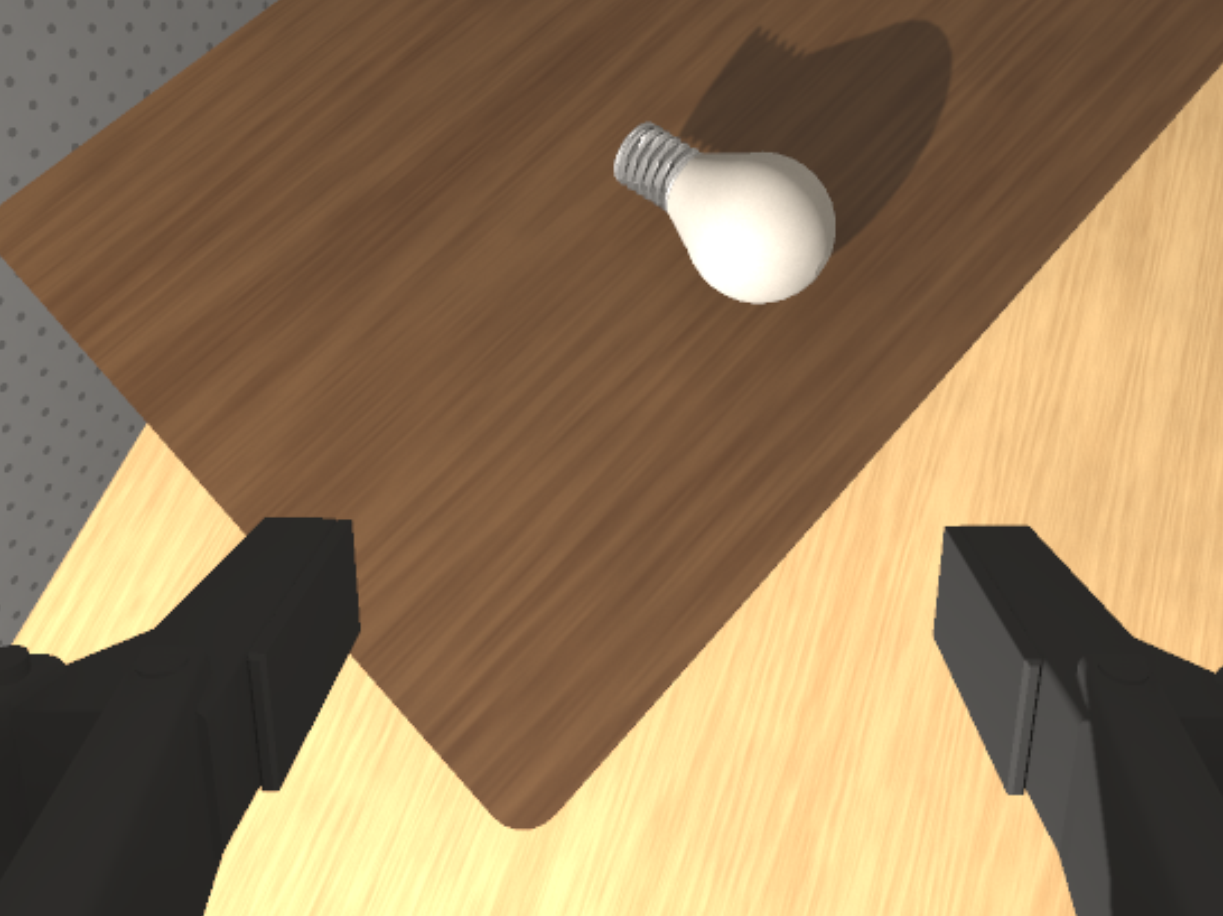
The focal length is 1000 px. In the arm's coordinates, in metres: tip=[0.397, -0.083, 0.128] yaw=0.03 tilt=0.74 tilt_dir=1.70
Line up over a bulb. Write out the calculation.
Bulb: pixel (735, 211)
Spot straight below the gripper: (708, 719)
Gap right in the image ≈ 0.013 m
Gap up in the image ≈ 0.155 m
Image right, in the arm's axes = (cos(yaw), sin(yaw)) = (cos(0.03), sin(0.03)) = (1.000, 0.030)
Image up, in the arm's axes = (-sin(yaw), cos(yaw)) = (-0.030, 1.000)
Move = gap right * image right + gap up * image up = 0.013 * (1.000, 0.030) + 0.155 * (-0.030, 1.000) = (0.008, 0.155) m
New position = tip + move = (0.397, -0.083) + (0.008, 0.155) = (0.405, 0.072) m
Distance to move = sqrt(0.008^2 + 0.155^2) = 0.155 m
Lined up before moving (within 0.02 m)? 0.155 >= 0.02, so no
